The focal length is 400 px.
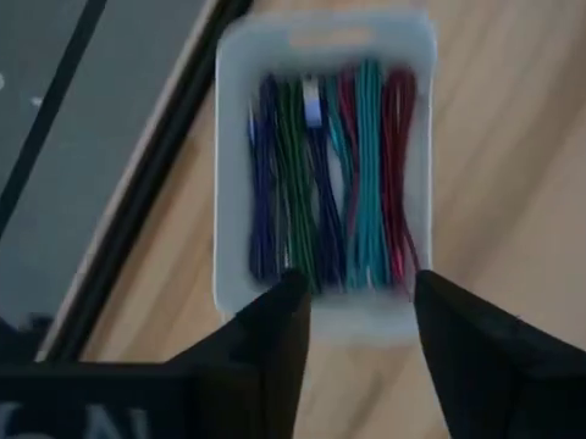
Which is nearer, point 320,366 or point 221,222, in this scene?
point 221,222

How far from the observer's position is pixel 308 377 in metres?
0.318

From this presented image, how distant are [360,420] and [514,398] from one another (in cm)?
28.0

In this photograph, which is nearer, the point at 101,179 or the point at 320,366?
the point at 320,366

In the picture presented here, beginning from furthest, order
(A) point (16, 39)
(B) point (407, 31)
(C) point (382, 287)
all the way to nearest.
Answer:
(A) point (16, 39), (C) point (382, 287), (B) point (407, 31)

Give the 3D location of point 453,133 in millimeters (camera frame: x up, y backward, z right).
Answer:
(66, -291, 123)

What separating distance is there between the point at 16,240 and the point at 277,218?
1552 millimetres

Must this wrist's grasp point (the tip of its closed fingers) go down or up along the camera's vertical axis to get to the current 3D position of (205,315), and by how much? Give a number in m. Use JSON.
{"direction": "down", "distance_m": 0.062}

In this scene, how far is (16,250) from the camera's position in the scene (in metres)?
1.508

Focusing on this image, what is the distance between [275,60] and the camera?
28.0 centimetres

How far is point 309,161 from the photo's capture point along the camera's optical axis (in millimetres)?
302

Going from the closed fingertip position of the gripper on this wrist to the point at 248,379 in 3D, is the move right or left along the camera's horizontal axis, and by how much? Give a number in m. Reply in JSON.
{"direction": "left", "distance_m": 0.027}

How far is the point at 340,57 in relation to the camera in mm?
286

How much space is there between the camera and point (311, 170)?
301mm

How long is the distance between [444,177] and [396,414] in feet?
0.615

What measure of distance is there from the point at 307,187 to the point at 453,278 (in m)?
0.131

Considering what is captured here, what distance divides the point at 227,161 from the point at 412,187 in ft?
0.441

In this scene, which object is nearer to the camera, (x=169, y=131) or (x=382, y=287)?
(x=382, y=287)

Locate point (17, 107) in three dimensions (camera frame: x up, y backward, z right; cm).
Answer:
(40.5, -153.7, -99.4)

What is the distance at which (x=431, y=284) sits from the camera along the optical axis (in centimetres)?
9.3

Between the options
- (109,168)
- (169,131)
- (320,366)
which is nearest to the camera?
(320,366)

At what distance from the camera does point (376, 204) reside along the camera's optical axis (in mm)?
281

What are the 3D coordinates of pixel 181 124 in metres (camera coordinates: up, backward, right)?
(0.080, -0.346, -0.093)

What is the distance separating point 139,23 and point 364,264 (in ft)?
4.592

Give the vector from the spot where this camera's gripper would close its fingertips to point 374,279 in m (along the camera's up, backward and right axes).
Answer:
(-0.024, -0.177, 0.038)

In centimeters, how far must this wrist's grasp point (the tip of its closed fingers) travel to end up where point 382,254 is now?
18.0

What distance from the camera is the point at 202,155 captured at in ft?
1.142
